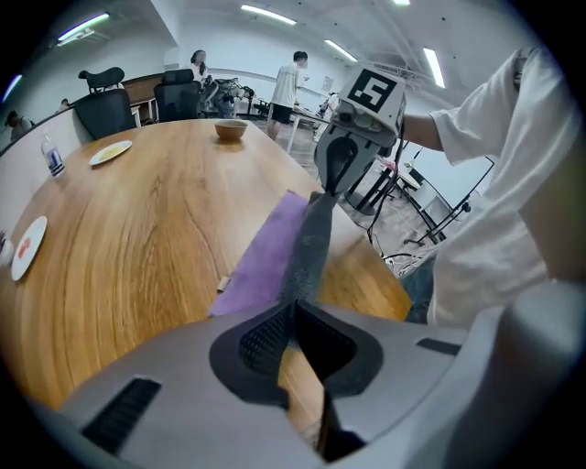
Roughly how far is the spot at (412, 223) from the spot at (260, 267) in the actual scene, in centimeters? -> Measured in 3D, the distance from the spot at (412, 223) to the spot at (260, 267) is 336.2 centimeters.
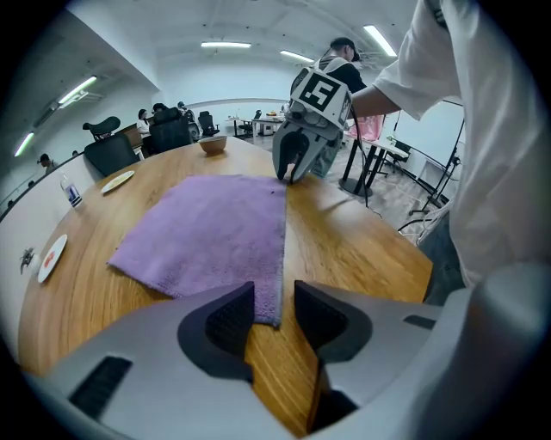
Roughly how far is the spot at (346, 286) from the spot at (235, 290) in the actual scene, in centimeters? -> Measured in 3D, the distance from the spot at (346, 286) to the spot at (235, 290) is 10.4 centimeters.
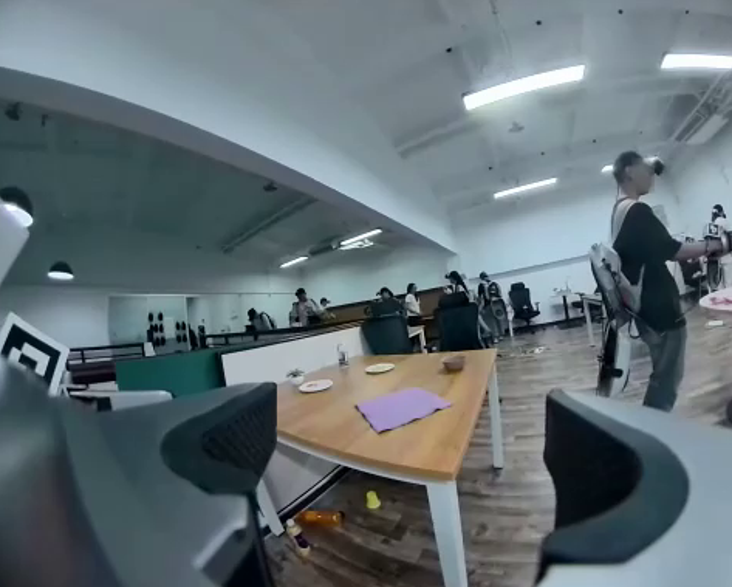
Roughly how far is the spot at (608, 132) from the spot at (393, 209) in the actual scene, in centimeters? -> Measured in 3D, the distance from the spot at (608, 132) to the spot at (393, 209) is 418.9 centimeters.
